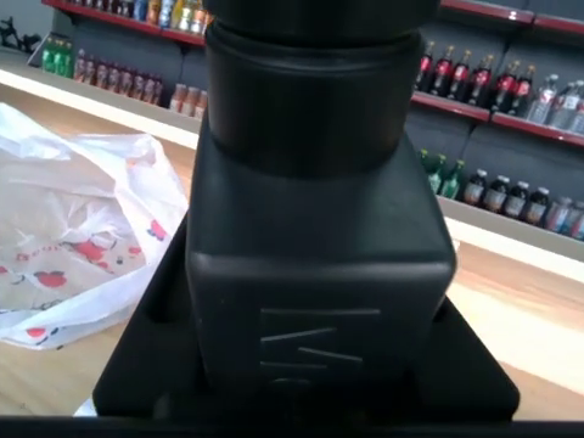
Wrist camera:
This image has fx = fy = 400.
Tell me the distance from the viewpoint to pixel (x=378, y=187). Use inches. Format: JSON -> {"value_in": 2.5}
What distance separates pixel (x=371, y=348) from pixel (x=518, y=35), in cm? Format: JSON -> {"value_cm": 235.9}
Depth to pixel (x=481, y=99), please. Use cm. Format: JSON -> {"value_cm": 197.5}
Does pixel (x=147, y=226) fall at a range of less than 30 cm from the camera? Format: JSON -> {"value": false}
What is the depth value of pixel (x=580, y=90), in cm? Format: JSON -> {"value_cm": 165.9}
